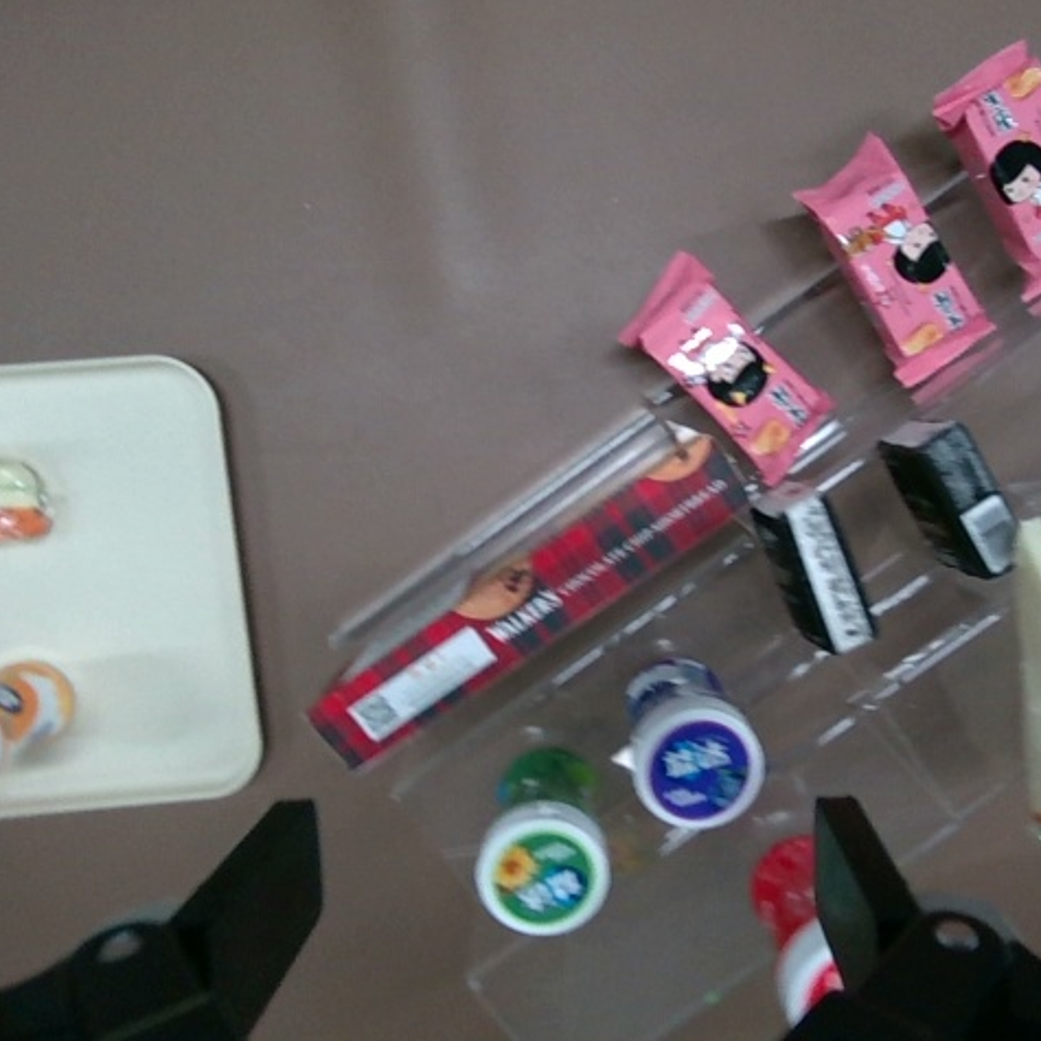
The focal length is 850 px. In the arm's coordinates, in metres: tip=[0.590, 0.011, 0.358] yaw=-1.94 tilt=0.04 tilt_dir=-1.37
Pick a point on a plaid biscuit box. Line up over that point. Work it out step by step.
Plaid biscuit box: pixel (540, 599)
Where the gripper would land: (591, 572)
Gap right in the image ~ -0.024 m
Gap up in the image ~ -0.012 m
Image right, in the arm's axes = (cos(yaw), sin(yaw)) = (cos(-1.94), sin(-1.94)) = (-0.361, -0.933)
Image up, in the arm's axes = (-sin(yaw), cos(yaw)) = (0.933, -0.361)
Move = gap right * image right + gap up * image up = -0.024 * (-0.361, -0.933) + (-0.012) * (0.933, -0.361) = (-0.003, 0.027) m
New position = tip + move = (0.590, 0.011) + (-0.003, 0.027) = (0.587, 0.038) m
Length of the move = sqrt((-0.003)**2 + 0.027**2) = 0.027 m
Already lined up (within 0.02 m)? 0.027 >= 0.02, so no
